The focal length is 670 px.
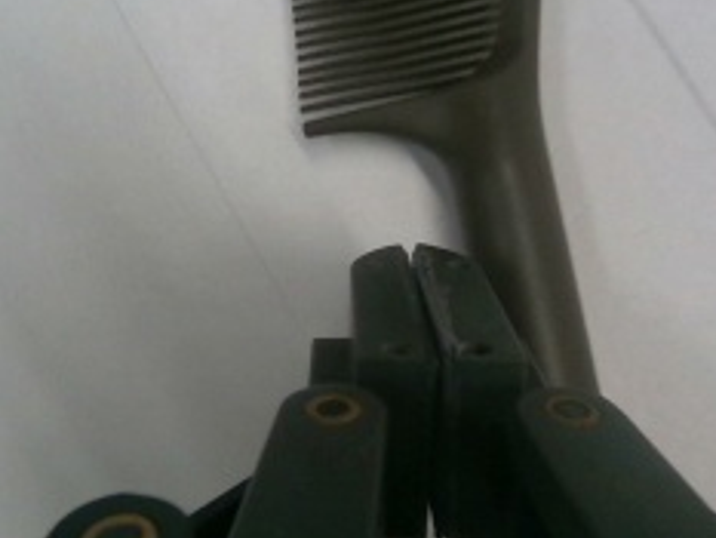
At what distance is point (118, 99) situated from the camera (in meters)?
0.141

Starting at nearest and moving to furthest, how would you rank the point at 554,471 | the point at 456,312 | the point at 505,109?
the point at 554,471
the point at 456,312
the point at 505,109

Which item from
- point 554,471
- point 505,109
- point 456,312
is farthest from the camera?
point 505,109

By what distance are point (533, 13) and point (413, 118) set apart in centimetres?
3.2

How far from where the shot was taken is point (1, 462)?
0.138 m

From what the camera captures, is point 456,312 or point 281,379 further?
point 281,379

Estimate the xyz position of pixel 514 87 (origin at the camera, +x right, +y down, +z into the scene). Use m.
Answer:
(0.030, -0.035, 0.128)

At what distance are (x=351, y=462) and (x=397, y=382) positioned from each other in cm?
1.6

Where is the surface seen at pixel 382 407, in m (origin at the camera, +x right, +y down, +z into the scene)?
(0.003, 0.015, 0.071)

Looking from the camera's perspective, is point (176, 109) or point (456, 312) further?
point (176, 109)

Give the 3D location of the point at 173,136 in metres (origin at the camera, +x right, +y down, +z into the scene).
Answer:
(-0.039, -0.028, 0.139)

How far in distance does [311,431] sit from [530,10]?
10.1cm

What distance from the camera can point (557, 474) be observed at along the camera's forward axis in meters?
0.062

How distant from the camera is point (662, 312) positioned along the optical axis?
0.431ft

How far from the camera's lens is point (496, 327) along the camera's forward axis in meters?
0.083

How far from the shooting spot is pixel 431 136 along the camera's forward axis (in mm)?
131

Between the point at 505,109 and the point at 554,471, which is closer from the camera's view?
the point at 554,471

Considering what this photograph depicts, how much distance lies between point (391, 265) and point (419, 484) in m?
0.034

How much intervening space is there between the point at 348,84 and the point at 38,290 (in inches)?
3.07

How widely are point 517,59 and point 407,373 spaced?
0.079 meters

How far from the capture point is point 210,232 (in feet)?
0.452

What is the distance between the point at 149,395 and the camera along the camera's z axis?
137 mm

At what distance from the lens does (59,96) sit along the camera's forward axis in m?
0.141
